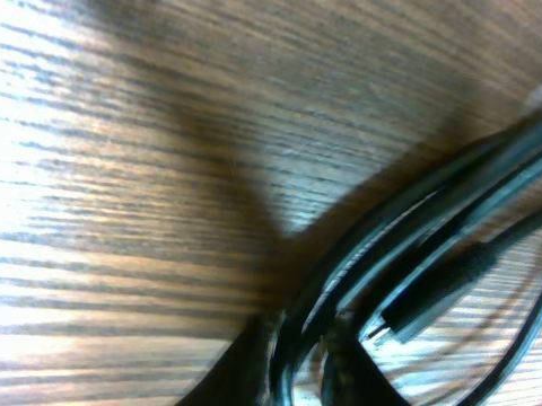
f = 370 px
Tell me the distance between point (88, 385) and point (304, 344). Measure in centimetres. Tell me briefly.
About 5.3 cm.
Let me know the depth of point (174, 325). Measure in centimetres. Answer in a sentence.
I'd say 8.8 cm.
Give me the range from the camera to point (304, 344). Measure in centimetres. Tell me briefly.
Somewhere near 9.8 cm.
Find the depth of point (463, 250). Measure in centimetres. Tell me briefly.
Somewhere near 10.0 cm.
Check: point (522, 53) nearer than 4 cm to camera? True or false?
False.
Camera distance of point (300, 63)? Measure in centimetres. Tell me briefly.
6.4 cm or so.
